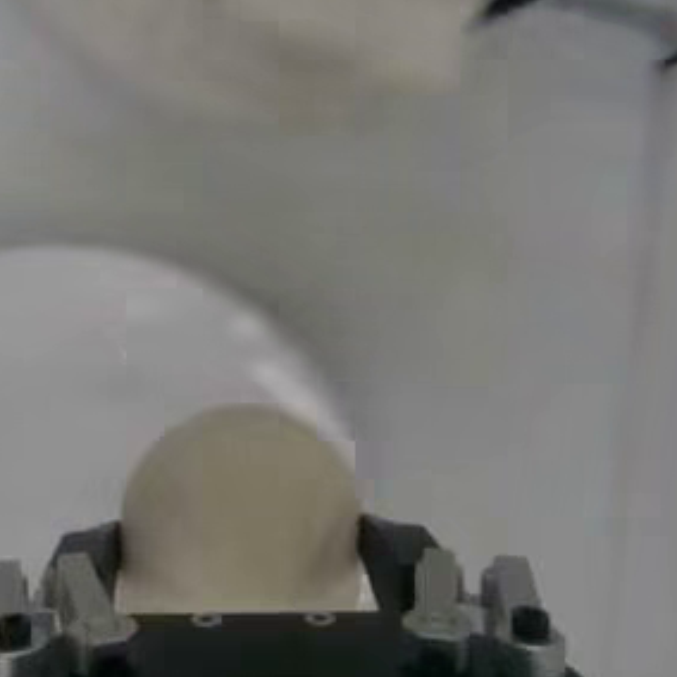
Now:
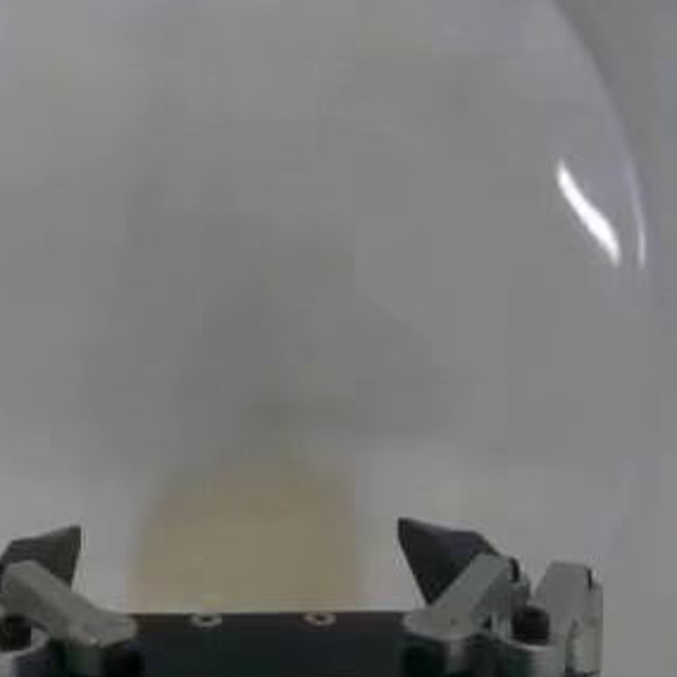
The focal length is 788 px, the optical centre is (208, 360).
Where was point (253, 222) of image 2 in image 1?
[106, 487]
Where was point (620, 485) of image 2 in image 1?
hidden
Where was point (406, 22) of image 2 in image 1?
[208, 361]
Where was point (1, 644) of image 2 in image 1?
on the gripper
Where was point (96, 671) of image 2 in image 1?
on the gripper
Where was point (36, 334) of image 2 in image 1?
out of view
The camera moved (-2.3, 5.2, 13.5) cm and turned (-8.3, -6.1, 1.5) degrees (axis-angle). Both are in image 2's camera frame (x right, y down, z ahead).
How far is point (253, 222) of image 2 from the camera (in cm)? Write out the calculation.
In image 1: (106, 487)
Lens distortion: small
Without the rotation = (106, 487) rotated by (8.3, 6.1, -1.5) degrees = (193, 373)
Parallax in y = 373 - 222 = 151 px
Pixels from centre = 373 - 360 = 13 px
Depth = (focal length * move down - pixels from centre * move ahead) / parallax = (788 * 5.2 - 13 * 13.5) / 151 = (4097.6 - 175.5) / 151 = 3922.1 / 151 = 26.0 cm
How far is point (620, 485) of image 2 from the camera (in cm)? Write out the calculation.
In image 1: hidden, so can't triangulate
Estimated depth: about 29.0 cm
